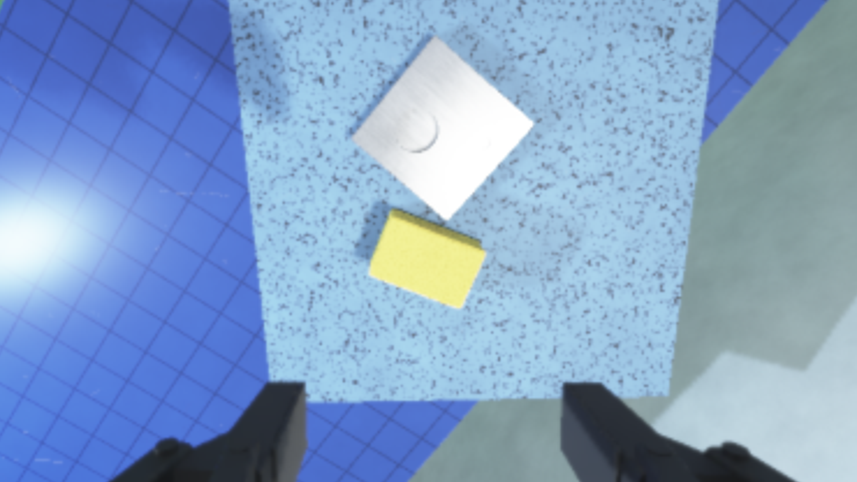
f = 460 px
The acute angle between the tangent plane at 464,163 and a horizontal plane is 0 deg.
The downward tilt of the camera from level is 73 deg.
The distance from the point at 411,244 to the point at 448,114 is 11.3cm.
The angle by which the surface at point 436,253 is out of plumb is 90 deg.
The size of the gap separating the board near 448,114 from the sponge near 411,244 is 0.8cm.
